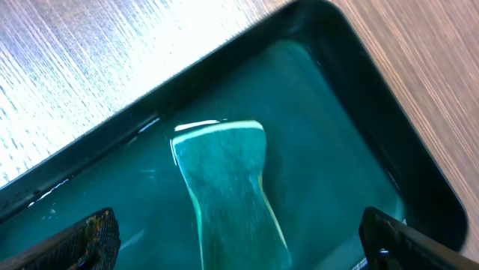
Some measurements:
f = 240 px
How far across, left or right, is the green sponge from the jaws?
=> Left: 1.0 centimeters
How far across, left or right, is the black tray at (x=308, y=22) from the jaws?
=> Right: 4.6 centimeters
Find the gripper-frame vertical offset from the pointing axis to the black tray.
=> Up: 6.9 centimeters
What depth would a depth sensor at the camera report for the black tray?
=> About 16.0 centimeters
